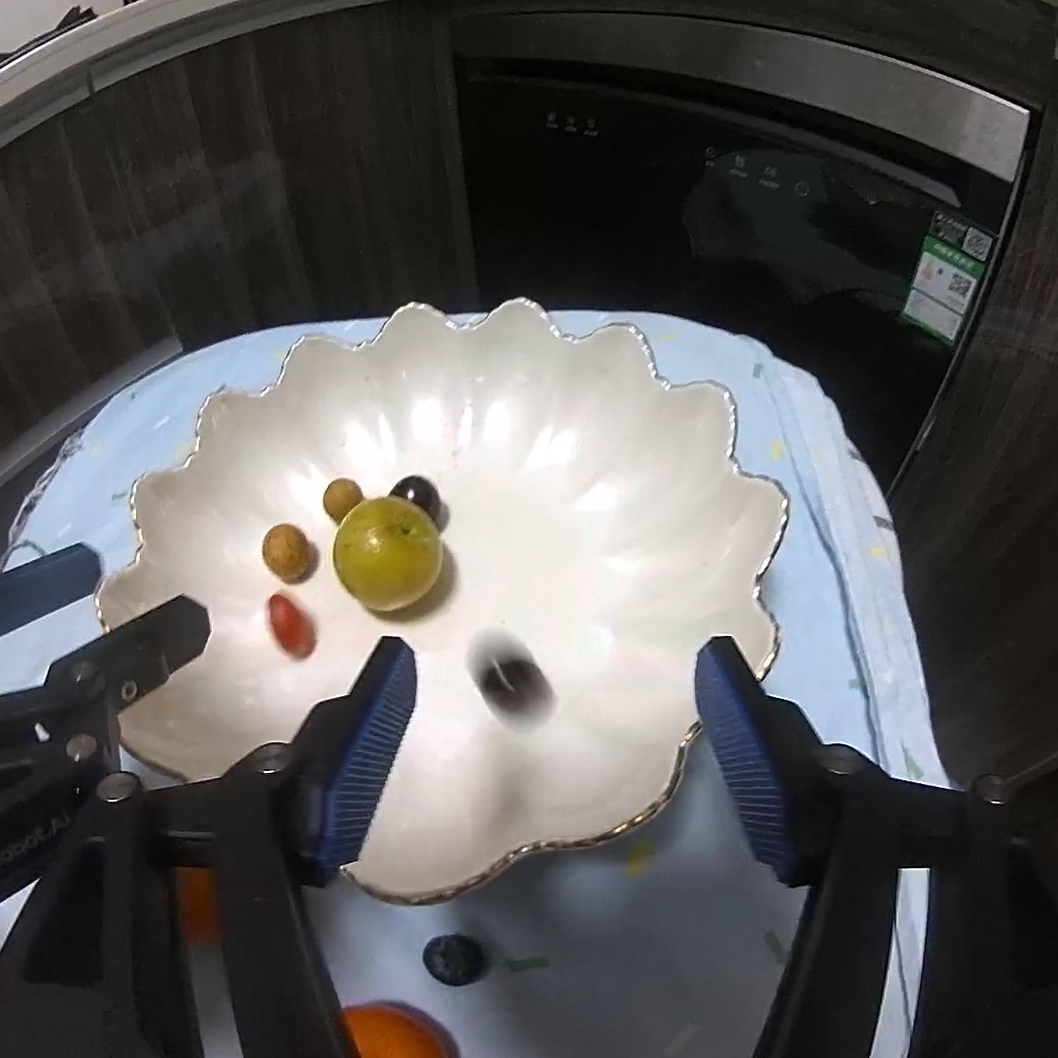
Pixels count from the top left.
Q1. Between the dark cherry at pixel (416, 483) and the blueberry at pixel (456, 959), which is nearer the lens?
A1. blueberry

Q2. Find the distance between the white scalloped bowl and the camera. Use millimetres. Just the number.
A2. 268

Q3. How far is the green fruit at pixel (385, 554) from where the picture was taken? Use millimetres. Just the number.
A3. 221

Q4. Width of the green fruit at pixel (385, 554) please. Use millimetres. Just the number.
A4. 47

